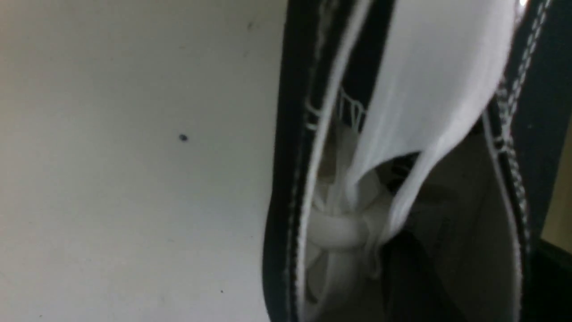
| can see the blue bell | no |
| table (x, y) | (134,179) |
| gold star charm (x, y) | not in view |
